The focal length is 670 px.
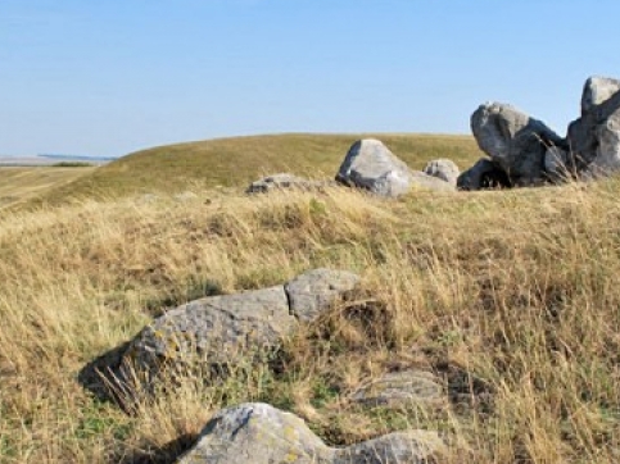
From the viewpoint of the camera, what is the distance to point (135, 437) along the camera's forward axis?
16.3ft

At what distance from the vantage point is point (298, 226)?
34.7 ft

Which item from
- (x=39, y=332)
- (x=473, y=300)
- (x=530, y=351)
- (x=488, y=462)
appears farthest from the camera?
(x=39, y=332)

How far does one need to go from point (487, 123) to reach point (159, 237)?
35.1ft

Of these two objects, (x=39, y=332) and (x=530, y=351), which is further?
(x=39, y=332)

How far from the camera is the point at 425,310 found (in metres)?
6.17

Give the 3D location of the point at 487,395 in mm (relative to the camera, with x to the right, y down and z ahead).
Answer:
(1234, 1139, 4595)

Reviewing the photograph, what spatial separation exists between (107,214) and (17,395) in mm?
8085

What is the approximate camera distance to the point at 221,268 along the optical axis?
883 centimetres

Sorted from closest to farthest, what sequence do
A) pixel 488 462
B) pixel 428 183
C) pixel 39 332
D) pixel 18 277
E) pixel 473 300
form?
pixel 488 462 < pixel 473 300 < pixel 39 332 < pixel 18 277 < pixel 428 183

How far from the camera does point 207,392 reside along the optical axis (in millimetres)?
5552

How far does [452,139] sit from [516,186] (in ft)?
132

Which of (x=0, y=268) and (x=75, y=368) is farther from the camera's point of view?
(x=0, y=268)

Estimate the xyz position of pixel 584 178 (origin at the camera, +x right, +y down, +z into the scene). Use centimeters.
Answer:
(604, -117, 1449)

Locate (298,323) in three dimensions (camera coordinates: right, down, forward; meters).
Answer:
(-0.11, 0.87, 6.33)

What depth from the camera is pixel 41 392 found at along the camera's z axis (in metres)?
6.12

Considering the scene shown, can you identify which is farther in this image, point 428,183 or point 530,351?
point 428,183

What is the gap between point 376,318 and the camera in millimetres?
6221

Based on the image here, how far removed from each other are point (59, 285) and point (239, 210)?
10.6ft

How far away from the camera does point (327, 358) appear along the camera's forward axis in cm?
592

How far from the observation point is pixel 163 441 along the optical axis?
4747mm

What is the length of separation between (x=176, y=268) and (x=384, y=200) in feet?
15.5

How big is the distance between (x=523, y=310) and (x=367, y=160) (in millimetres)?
9560
